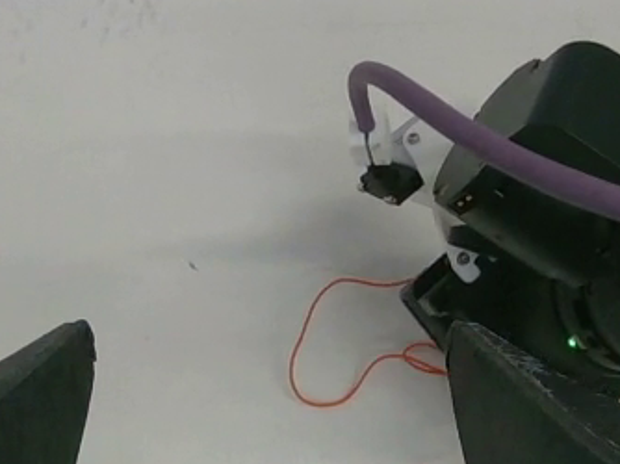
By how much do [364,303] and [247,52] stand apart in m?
0.19

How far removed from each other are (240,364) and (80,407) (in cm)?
26.9

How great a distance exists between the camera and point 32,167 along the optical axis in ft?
1.44

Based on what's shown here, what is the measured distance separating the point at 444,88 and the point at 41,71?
0.877 ft

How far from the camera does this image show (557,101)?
202mm

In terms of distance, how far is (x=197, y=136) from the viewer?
0.46 meters

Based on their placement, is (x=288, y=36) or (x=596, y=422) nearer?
(x=596, y=422)

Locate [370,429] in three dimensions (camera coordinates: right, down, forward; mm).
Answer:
(33, 109, 401)

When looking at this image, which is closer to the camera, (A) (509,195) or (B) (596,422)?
(B) (596,422)

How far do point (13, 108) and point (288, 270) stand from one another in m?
0.20

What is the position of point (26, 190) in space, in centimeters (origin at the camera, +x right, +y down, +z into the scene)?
(-17.0, -2.5, 43.1)

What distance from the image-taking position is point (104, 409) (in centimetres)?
38.5

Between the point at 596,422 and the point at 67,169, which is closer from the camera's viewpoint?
the point at 596,422

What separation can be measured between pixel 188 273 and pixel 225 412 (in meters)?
0.08

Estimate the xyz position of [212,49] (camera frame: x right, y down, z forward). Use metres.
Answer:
(-0.066, -0.122, 0.491)

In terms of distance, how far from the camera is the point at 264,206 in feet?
1.47

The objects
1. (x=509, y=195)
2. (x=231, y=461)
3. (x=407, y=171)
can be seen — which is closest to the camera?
(x=509, y=195)

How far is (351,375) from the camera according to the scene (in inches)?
16.21

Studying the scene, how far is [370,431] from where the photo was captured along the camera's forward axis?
0.40 m

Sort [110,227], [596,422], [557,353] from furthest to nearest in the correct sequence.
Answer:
[110,227], [557,353], [596,422]

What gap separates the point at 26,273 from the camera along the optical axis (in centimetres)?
41.1

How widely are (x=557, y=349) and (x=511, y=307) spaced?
0.03 m

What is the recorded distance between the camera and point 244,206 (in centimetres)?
44.6
